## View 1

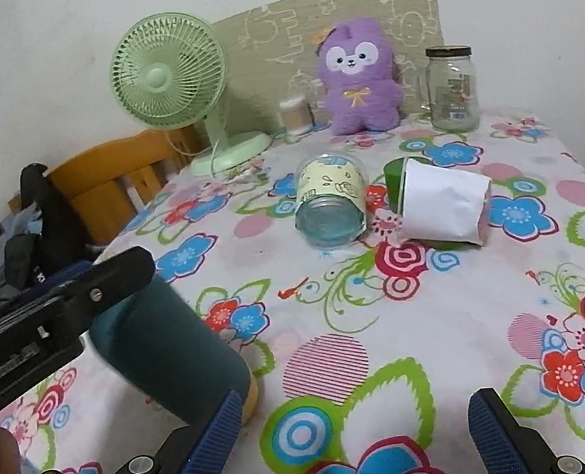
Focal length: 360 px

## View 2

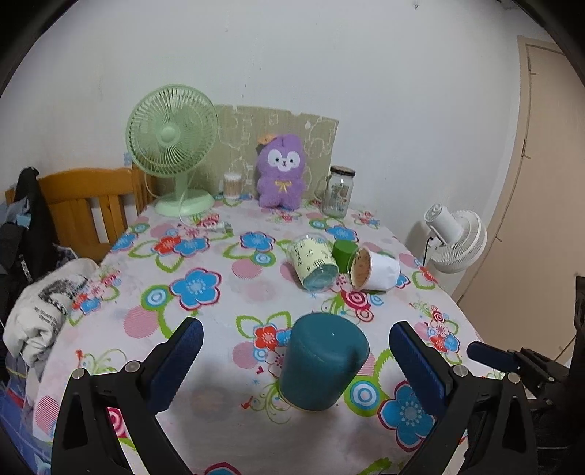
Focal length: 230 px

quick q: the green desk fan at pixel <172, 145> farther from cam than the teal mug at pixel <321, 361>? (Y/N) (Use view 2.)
Y
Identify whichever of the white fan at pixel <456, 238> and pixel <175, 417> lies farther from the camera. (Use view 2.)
The white fan at pixel <456, 238>
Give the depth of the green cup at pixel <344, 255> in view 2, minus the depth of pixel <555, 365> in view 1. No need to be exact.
9 inches
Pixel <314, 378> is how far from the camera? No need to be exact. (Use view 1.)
9 inches
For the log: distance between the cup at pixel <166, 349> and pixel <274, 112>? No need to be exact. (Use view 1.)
26 inches
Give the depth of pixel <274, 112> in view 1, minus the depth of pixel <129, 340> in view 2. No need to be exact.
20 inches
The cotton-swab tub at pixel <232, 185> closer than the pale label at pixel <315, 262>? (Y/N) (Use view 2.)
N
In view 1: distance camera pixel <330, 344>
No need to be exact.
9 inches
